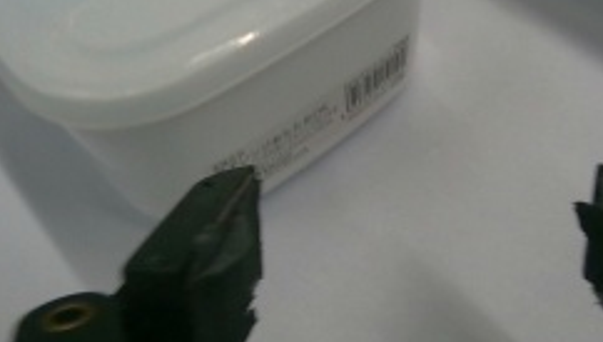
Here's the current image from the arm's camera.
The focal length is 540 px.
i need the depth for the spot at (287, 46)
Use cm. 12.0 centimeters.
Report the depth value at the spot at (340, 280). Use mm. 152 millimeters.
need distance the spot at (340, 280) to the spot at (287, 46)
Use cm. 6.8 centimeters.
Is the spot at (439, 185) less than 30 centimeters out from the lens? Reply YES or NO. YES.
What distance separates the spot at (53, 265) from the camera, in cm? 16.7 centimeters.
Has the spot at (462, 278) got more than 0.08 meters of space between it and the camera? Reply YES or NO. YES.
